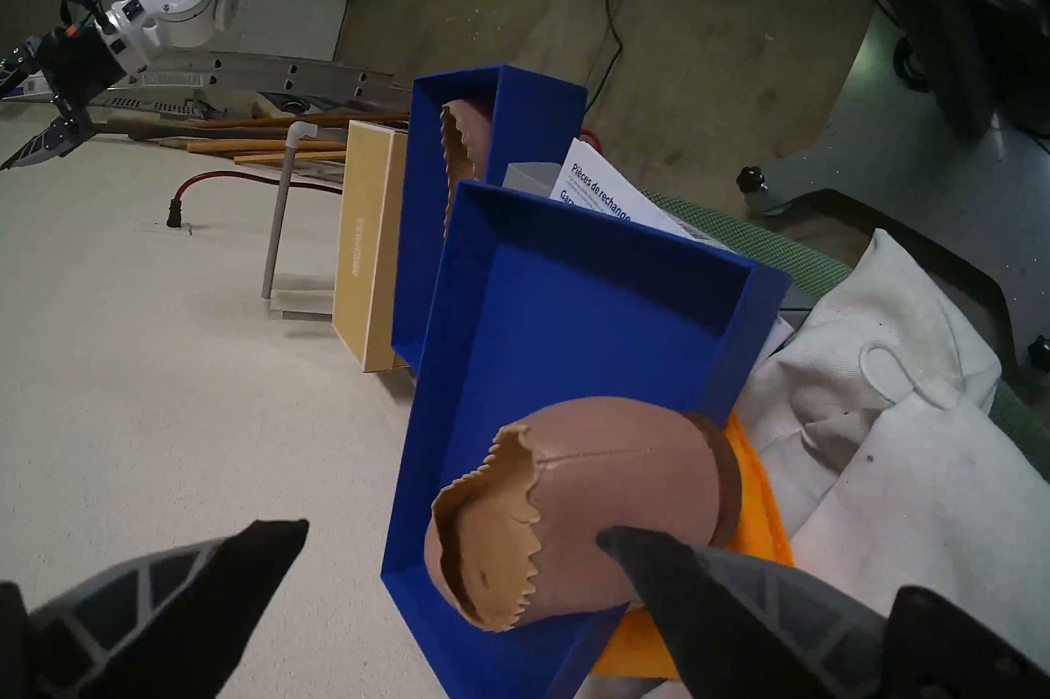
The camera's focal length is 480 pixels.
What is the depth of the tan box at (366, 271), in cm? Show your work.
True size ≈ 28.5 cm
Opposite edges: (363, 370), (373, 124)
Size in the image = √((373 - 363)² + (370 - 124)²) = 246 px
Depth = focal length × true size / size in the image = 480 × 28.5 / 246 = 55.6 cm
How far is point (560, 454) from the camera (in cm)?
13.6
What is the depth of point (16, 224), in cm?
75.5
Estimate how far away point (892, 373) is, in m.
0.161
